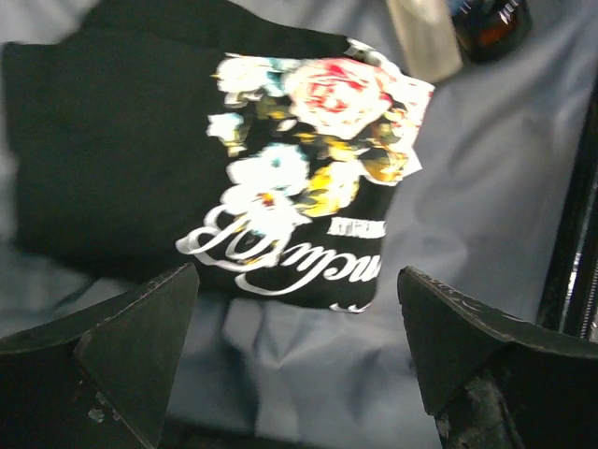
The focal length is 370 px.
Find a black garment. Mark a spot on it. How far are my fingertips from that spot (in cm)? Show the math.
Where the fingertips would meet: pixel (295, 275), depth ≈ 14.9 cm
Black garment: pixel (154, 139), depth ≈ 22.5 cm
Ahead = object depth - fingertip depth = 22.5 - 14.9 = 7.6 cm
Right of the fingertips ≈ -8.8 cm
Down from the fingertips ≈ -7.4 cm
Distance = sqrt(ahead^2 + right^2 + down^2) = sqrt(7.6^2 + (-8.8)^2 + (-7.4)^2) = 13.8 cm
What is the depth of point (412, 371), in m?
0.253
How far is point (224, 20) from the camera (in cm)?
24.6
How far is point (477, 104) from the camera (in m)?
0.264
